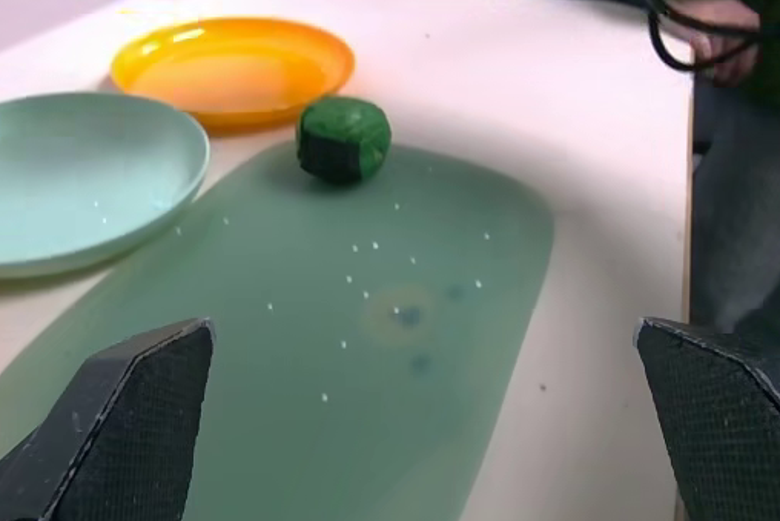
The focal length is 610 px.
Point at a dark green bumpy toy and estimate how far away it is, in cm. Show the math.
Position in the image: (344, 131)
Edges: (297, 140), (390, 140)
Apparent size = 390 − 297 = 93 px
Actual size ≈ 5.6 cm
Distance = focal length × actual size / apparent size = 610 × 5.6 / 93 = 36.7 cm
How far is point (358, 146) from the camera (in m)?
0.355
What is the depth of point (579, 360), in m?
0.284
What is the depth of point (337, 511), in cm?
22.0
